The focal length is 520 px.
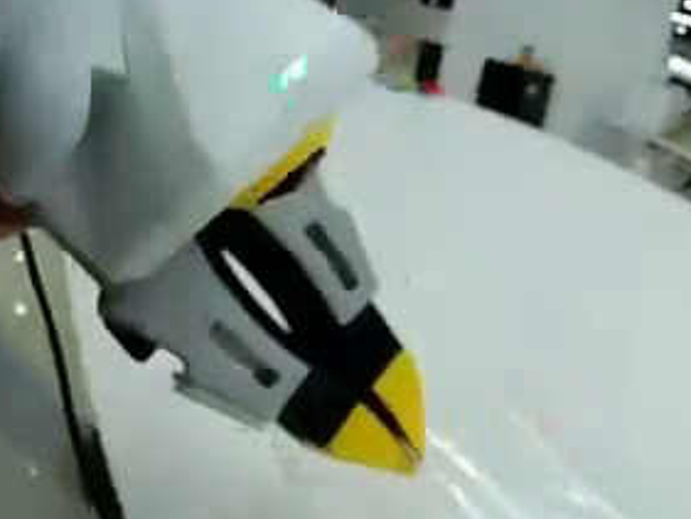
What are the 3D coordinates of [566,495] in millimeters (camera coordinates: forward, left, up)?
(252, -126, -129)

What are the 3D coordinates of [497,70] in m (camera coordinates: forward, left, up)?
(2.253, -0.686, 0.909)

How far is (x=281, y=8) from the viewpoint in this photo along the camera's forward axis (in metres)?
0.104

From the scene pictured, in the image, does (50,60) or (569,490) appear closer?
(50,60)

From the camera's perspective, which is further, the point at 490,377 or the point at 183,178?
the point at 490,377

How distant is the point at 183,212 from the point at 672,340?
18.91 inches

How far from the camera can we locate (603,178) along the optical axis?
95.5cm

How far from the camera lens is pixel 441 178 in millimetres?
722

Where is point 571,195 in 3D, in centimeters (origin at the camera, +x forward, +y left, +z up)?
(78.4, -36.0, 11.5)

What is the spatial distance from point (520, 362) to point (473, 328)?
47mm

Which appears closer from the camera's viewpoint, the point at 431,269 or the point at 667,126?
the point at 431,269

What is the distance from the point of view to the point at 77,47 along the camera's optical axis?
80 mm

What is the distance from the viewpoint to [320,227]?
168 millimetres

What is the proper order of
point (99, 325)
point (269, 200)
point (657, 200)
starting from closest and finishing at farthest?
point (269, 200), point (99, 325), point (657, 200)

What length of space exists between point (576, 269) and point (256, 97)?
0.505m

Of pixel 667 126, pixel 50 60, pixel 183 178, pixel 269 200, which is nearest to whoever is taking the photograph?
pixel 50 60

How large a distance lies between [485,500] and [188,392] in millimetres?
176

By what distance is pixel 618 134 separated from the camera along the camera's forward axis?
2.266 metres

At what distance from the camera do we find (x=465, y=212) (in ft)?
2.013

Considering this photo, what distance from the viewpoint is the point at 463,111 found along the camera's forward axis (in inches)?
51.14

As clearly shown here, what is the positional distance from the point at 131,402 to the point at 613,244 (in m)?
0.597

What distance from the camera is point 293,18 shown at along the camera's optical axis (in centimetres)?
10.4
